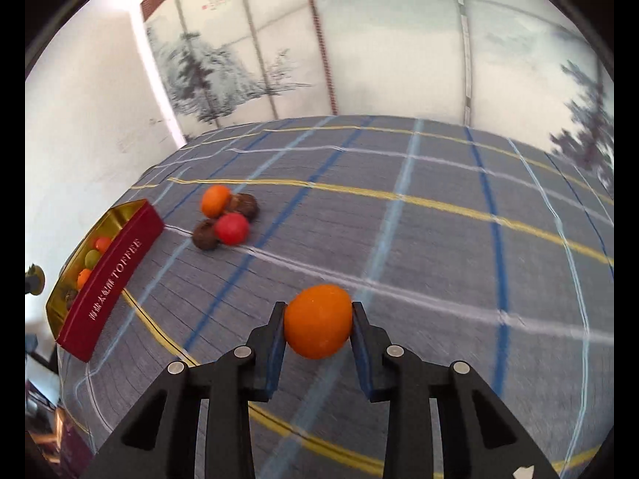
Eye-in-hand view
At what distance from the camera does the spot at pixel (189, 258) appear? Close to 0.211 meters.
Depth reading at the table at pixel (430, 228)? 0.180 meters or so.
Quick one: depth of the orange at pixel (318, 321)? Close to 0.105 meters.
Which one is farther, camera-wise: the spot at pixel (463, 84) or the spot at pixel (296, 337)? The spot at pixel (463, 84) lies farther out.
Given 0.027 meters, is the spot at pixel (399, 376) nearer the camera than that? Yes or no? No
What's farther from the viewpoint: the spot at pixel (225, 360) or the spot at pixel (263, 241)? The farther one is the spot at pixel (263, 241).
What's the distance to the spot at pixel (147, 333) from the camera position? The spot at pixel (147, 333) sits about 0.153 meters away.
